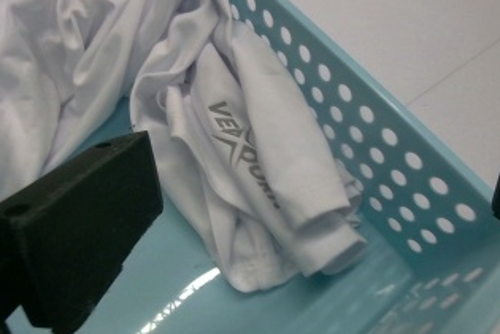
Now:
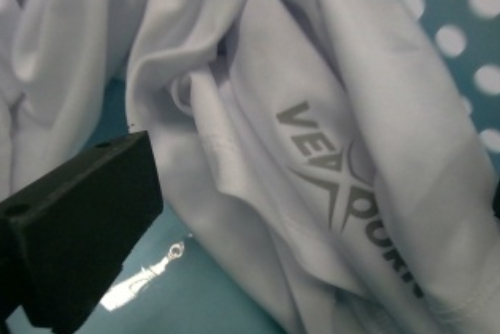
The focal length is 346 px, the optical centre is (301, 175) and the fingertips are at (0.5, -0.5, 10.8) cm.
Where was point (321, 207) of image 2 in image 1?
[226, 154]
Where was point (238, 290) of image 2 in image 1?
[178, 218]
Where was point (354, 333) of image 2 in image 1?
[244, 240]
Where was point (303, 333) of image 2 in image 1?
[213, 240]
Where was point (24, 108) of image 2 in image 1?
[69, 105]
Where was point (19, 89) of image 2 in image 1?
[71, 93]
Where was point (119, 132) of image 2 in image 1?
[122, 131]
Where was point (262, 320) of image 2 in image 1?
[191, 235]
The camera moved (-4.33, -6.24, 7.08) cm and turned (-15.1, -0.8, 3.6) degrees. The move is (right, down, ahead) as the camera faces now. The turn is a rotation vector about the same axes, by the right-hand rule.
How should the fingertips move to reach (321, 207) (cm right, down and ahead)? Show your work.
In image 1: (226, 154)
Lens distortion: small
Without the rotation = (226, 154) rotated by (15.1, 0.8, -3.6) degrees = (223, 64)
Shift in y = 64 - 207 = -143 px
Pixels from centre = 64 - 175 = -111 px
Depth = (focal length * move down - pixels from centre * move ahead) / shift = (346 * (-6.24) - (-111) * 7.08) / (-143) = (-2159.04 - (-785.88)) / (-143) = -1373.16 / (-143) = 9.6 cm
Right of the camera = (x - centre x) * depth / focal length = (321 - 301) * 9.6 / 346 = 0.6 cm
Down from the camera = (y - centre y) * depth / focal length = (207 - 175) * 9.6 / 346 = 0.9 cm
Offset = (right, down, depth) - fingertips = (0.6, 0.9, 9.6) - (0.5, -0.5, 10.8) = (0.1, 1.4, -1.2) cm
Between the fingers? yes
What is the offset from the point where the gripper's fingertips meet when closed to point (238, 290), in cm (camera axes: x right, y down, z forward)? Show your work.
In image 1: (178, 218)
Lens distortion: small
Without the rotation = (178, 218) rotated by (15.1, 0.8, -3.6) degrees = (184, 134)
Shift in y = 134 - 290 = -156 px
Pixels from centre = 134 - 175 = -41 px
Depth = (focal length * move down - pixels from centre * move ahead) / shift = (346 * (-6.24) - (-41) * 7.08) / (-156) = (-2159.04 - (-290.28)) / (-156) = -1868.76 / (-156) = 12.0 cm
Right of the camera = (x - centre x) * depth / focal length = (238 - 301) * 12.0 / 346 = -2.2 cm
Down from the camera = (y - centre y) * depth / focal length = (290 - 175) * 12.0 / 346 = 4.0 cm
Offset = (right, down, depth) - fingertips = (-2.2, 4.0, 12.0) - (0.5, -0.5, 10.8) = (-2.7, 4.5, 1.2) cm
Between the fingers? no
